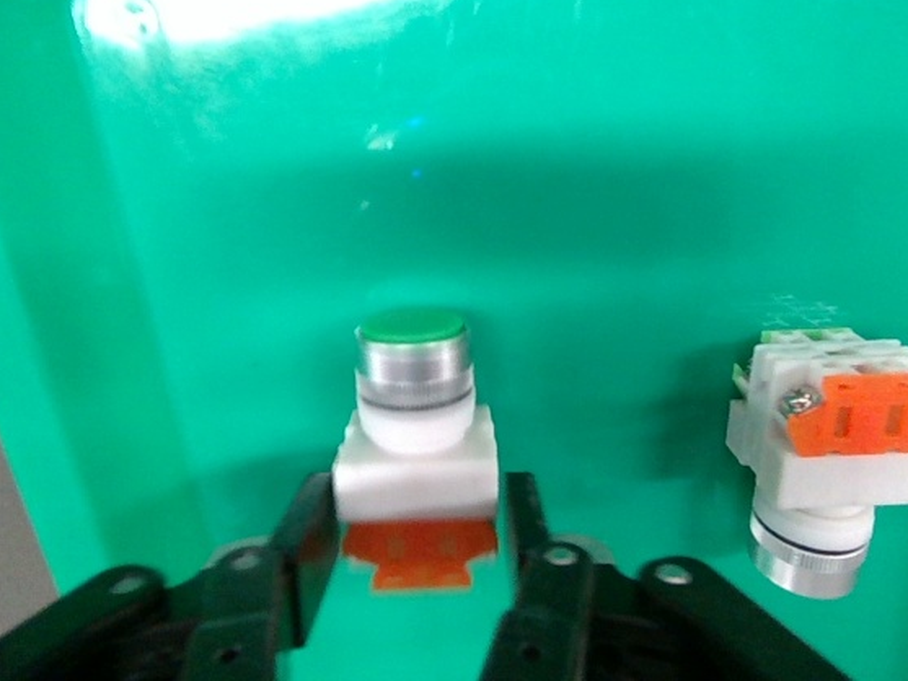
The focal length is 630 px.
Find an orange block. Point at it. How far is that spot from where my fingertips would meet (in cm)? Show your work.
Where the fingertips would meet: at (421, 535), depth ≈ 16.4 cm
Orange block: at (871, 412), depth ≈ 14.2 cm
Ahead = object depth − fingertip depth = 14.2 − 16.4 = -2.2 cm
Right of the fingertips ≈ 10.3 cm
Down from the fingertips ≈ -3.6 cm
Total distance = √(ahead² + right² + down²) = √((-2.2)² + 10.3² + (-3.6)²) = 11.1 cm
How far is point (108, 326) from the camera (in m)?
0.15
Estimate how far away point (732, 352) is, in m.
0.17
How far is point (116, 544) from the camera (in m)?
0.15
